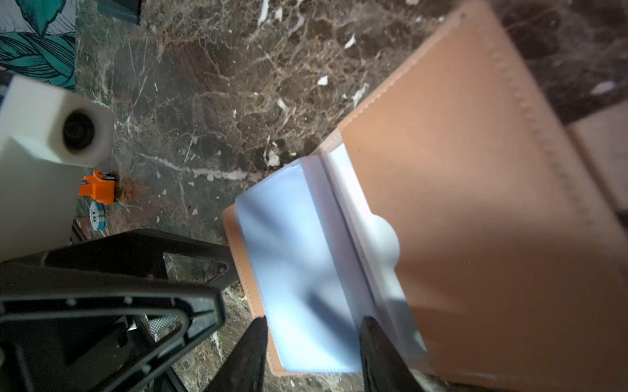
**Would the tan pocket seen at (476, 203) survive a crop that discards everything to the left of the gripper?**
yes

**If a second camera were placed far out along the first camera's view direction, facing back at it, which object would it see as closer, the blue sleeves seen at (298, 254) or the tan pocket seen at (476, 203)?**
the blue sleeves

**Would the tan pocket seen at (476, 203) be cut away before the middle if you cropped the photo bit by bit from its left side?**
no

